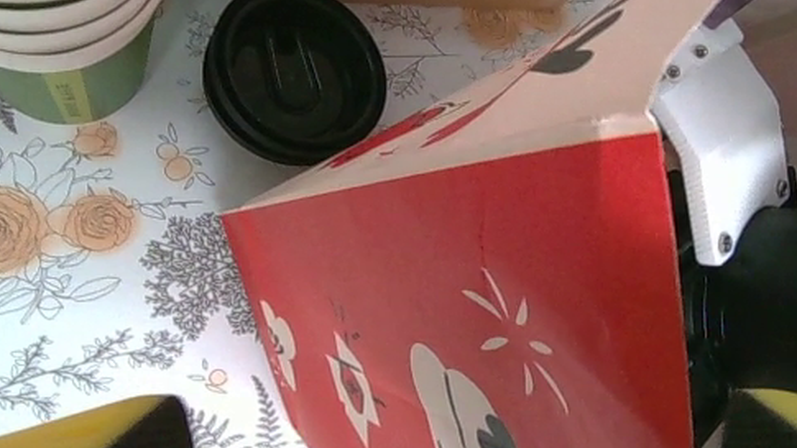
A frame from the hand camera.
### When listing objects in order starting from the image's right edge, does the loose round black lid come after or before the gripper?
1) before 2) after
2) after

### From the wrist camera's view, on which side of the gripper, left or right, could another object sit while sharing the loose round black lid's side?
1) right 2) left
2) left

